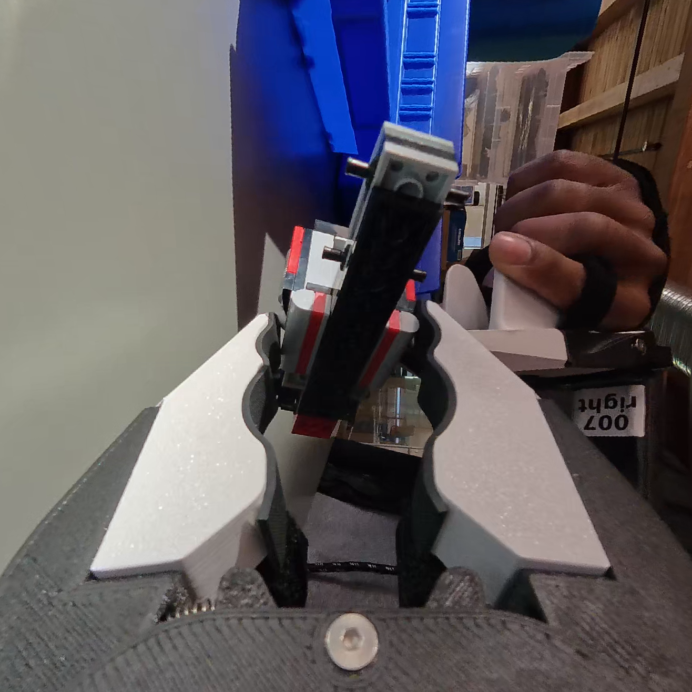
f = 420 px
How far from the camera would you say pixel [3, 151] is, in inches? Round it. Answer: 3 inches
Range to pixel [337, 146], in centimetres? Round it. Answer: 33 centimetres
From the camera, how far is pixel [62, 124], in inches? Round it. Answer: 3 inches
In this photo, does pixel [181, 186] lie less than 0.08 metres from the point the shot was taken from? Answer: no
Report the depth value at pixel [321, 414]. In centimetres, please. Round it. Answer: 16 centimetres
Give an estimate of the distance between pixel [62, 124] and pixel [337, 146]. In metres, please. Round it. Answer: 0.27 metres
